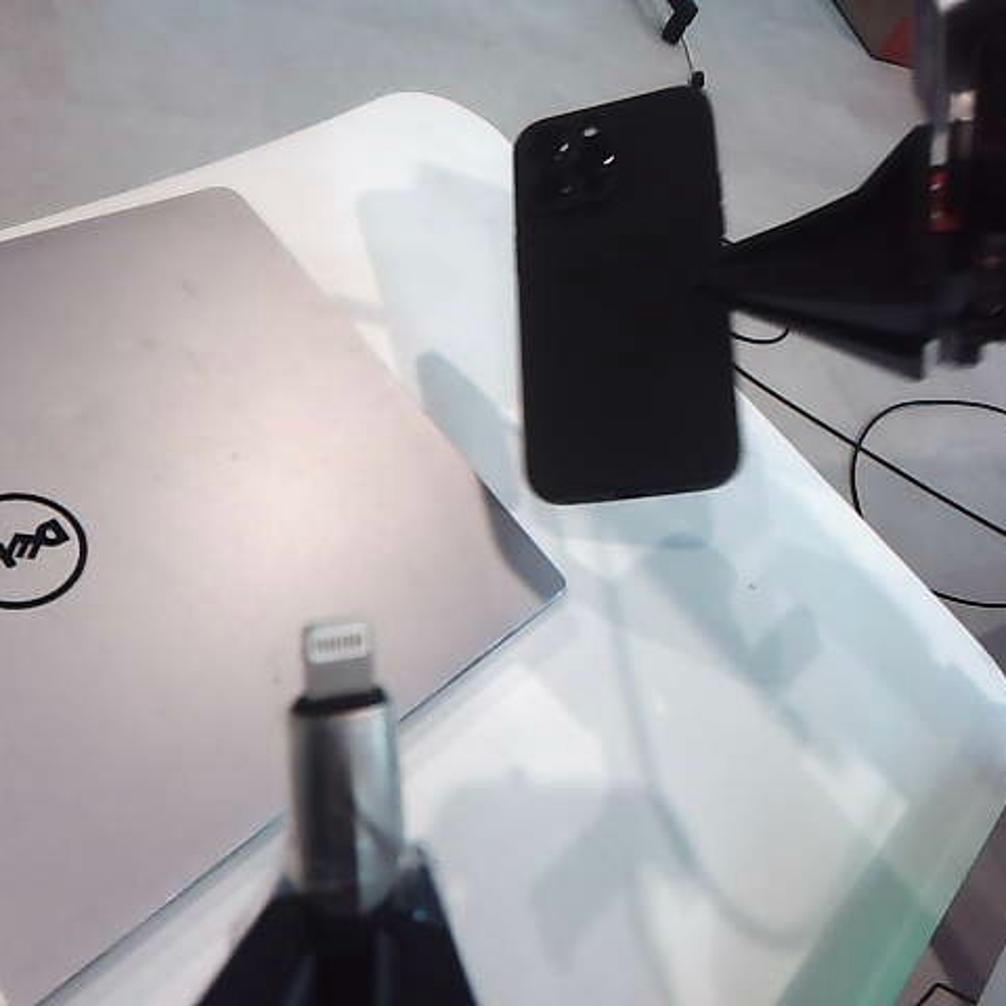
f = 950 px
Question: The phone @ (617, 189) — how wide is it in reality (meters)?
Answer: about 0.070 m

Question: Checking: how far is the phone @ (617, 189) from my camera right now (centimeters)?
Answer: about 37.3 cm

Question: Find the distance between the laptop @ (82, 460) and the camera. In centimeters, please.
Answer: about 31.8 cm

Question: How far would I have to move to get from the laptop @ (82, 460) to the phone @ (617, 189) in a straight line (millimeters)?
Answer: about 224 mm

